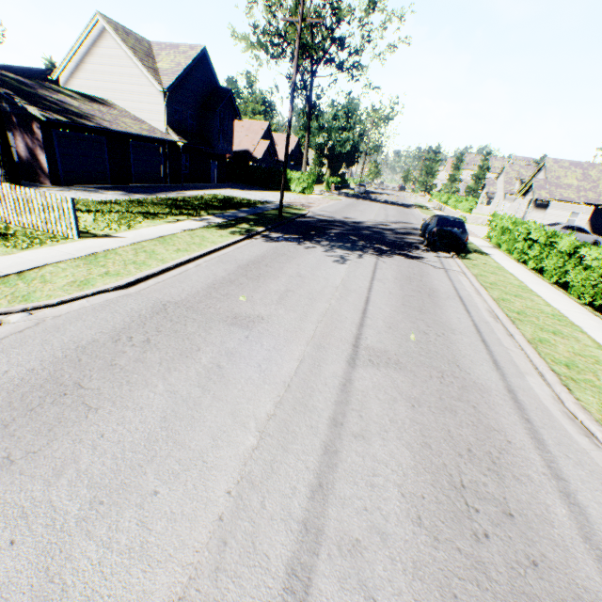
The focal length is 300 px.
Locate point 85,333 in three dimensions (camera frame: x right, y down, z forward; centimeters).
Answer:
(-358, 54, 499)

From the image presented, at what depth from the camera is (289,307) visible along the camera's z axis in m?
7.01

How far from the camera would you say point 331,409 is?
417 cm

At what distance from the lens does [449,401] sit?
4.71 metres

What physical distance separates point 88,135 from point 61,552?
923 inches

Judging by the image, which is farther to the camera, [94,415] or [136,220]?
[136,220]

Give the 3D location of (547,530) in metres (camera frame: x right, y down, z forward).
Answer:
(2.49, 2.31, 3.04)

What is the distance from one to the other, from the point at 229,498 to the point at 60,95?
2701 cm

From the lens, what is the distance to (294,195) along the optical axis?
33250mm

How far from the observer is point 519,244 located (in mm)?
15766

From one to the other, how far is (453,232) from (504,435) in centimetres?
1256

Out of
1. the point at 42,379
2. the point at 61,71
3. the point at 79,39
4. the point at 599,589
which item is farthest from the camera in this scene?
the point at 61,71

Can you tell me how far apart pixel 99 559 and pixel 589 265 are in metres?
14.2

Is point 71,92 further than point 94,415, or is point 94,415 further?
point 71,92

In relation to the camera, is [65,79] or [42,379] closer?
[42,379]

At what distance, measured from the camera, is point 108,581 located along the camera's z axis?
2.25 m

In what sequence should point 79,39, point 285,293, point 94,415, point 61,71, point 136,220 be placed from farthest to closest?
point 61,71 > point 79,39 > point 136,220 > point 285,293 > point 94,415

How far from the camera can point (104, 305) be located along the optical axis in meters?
5.91

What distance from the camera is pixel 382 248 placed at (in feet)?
46.4

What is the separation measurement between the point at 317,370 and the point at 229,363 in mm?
1418

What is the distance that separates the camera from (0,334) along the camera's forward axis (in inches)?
184

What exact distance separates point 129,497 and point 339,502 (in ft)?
6.55

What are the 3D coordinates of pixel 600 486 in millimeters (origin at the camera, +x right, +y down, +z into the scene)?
(3589, 2225, 3605)
